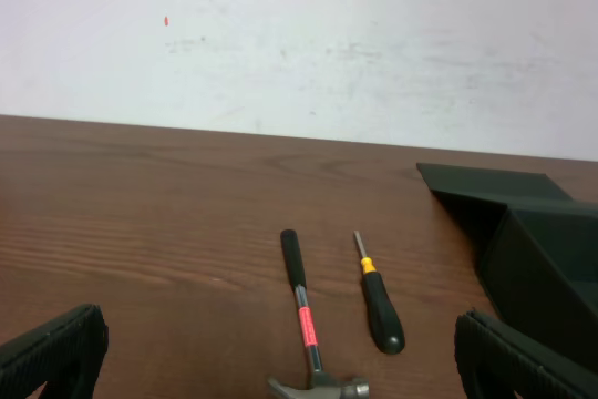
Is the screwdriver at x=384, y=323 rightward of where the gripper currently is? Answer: Yes.
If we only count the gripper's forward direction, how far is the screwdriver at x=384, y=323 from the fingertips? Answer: Roughly 138 millimetres.
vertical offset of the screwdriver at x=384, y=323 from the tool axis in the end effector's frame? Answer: Down 137 millimetres.
